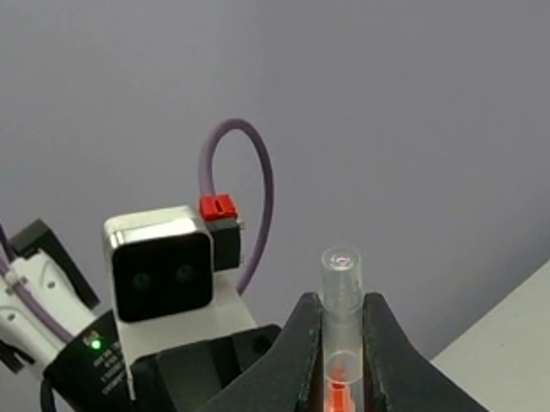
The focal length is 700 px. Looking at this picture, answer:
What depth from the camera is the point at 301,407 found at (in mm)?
87

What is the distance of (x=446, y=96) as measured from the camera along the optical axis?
0.847m

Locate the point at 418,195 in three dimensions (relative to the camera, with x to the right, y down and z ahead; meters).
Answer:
(0.179, -0.013, 0.857)

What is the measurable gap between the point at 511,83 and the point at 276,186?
326mm

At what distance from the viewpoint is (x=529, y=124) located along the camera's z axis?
2.840 feet

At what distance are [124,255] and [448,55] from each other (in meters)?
0.658

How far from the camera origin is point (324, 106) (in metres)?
0.828

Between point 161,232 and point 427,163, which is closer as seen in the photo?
point 161,232

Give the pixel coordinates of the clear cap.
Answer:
(340, 282)

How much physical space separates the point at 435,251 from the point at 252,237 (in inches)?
9.18

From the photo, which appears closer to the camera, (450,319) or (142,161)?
(142,161)

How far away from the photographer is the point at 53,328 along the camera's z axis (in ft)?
1.676

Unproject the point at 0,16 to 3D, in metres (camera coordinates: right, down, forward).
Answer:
(-0.288, -0.200, 0.770)

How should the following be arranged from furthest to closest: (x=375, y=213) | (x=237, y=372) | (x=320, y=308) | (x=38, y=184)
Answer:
1. (x=375, y=213)
2. (x=38, y=184)
3. (x=237, y=372)
4. (x=320, y=308)

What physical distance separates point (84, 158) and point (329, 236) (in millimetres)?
296

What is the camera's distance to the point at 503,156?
0.866 meters

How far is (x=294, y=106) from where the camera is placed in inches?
32.43

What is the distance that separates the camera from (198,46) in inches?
31.53
